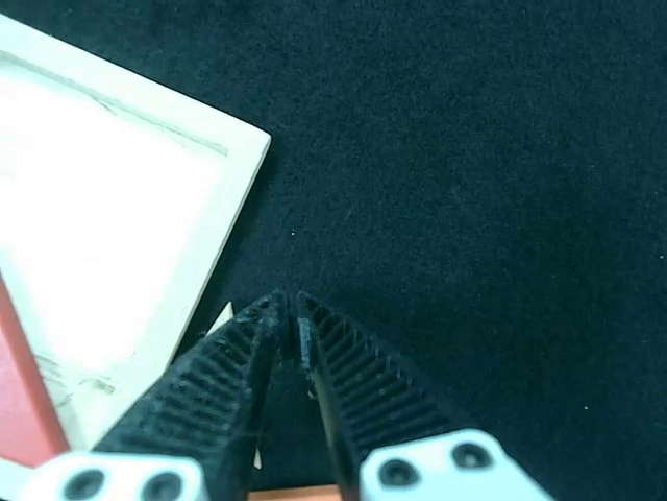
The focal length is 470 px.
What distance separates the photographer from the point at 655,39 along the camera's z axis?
0.593ft

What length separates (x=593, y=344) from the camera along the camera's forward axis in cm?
16.4

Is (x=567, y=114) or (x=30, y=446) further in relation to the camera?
(x=567, y=114)

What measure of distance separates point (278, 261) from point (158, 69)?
0.239 ft

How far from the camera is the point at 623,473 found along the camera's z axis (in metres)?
0.160

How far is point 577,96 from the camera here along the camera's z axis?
0.173 m

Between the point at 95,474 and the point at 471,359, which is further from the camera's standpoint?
the point at 471,359

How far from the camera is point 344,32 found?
16.3cm

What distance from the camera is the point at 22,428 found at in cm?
13.2

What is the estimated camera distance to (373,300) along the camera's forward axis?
0.154 metres

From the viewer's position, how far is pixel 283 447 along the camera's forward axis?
14.6 cm

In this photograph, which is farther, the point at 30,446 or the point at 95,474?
the point at 30,446

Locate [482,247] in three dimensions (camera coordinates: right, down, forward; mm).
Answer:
(53, 1, 162)

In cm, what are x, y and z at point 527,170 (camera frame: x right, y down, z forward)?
(7.1, -2.6, 16.7)

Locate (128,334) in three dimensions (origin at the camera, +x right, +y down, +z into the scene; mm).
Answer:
(-58, 27, 140)

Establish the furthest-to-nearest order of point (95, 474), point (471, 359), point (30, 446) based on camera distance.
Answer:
1. point (471, 359)
2. point (30, 446)
3. point (95, 474)

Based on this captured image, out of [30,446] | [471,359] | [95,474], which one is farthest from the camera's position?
[471,359]

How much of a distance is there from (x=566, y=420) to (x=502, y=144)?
0.096 m

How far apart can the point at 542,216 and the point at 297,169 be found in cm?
8.7

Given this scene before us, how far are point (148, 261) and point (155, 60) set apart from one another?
0.215 ft

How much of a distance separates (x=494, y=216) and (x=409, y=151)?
0.121 ft

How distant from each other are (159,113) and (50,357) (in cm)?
7.9

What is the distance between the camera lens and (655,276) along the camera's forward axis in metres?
0.170
